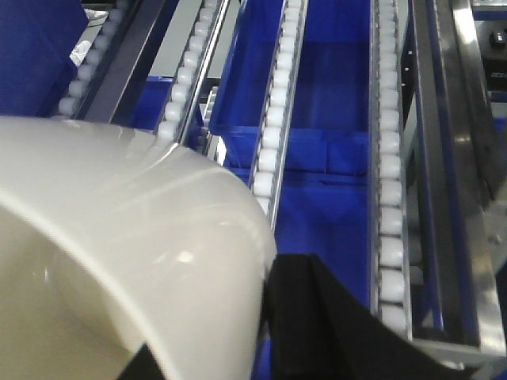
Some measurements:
1. If the wrist turned the camera away from the white foam block at (391, 245), would it be turning right or left?
[A] right
[B] left
B
2. Would rotating the camera to the left push the white foam block at (391, 245) further from the centre of view?
[A] yes
[B] no
A
